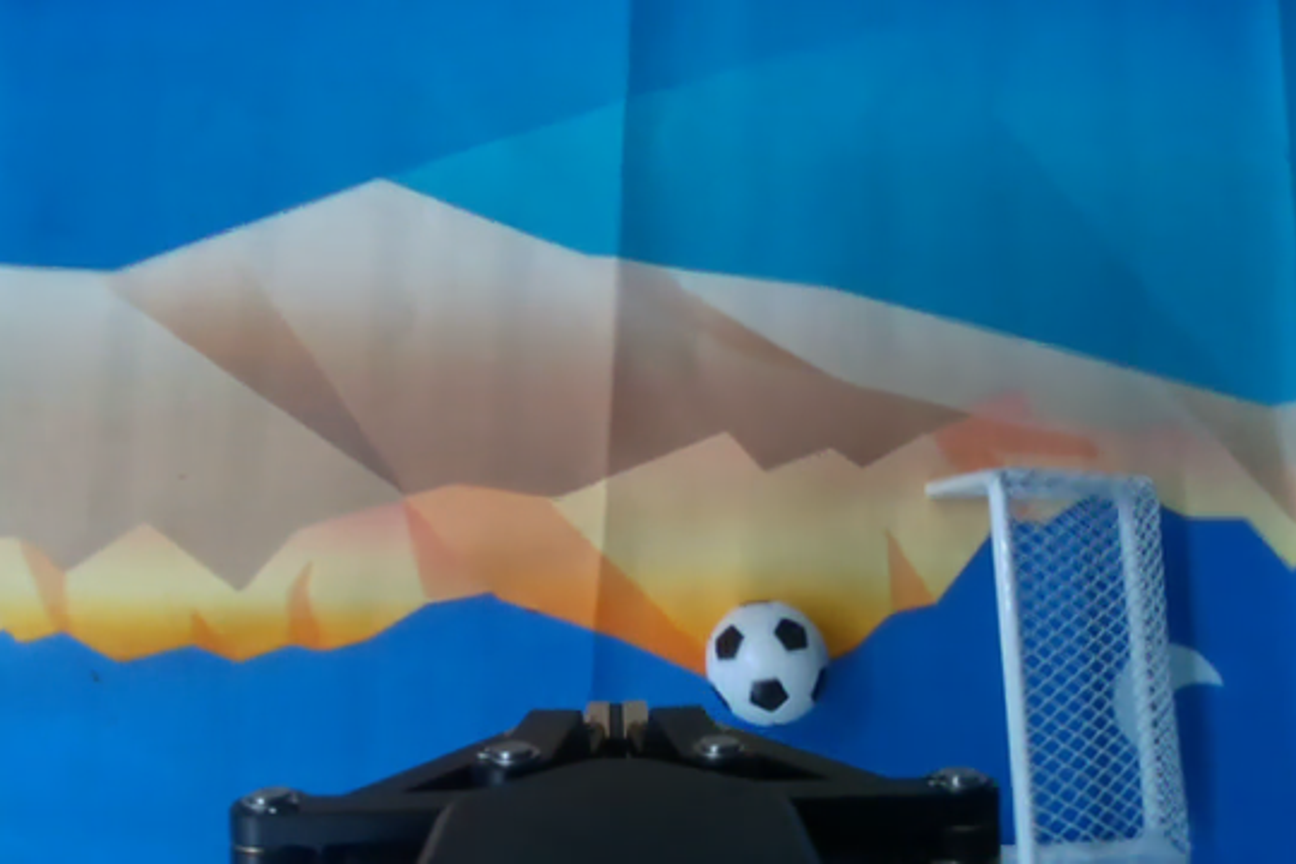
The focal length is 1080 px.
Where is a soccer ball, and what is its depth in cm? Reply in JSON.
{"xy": [764, 656], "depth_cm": 28.9}
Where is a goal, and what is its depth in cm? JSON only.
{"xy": [1100, 812], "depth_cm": 31.6}
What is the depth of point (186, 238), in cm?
33.1
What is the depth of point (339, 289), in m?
0.33
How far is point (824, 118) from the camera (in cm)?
34.6
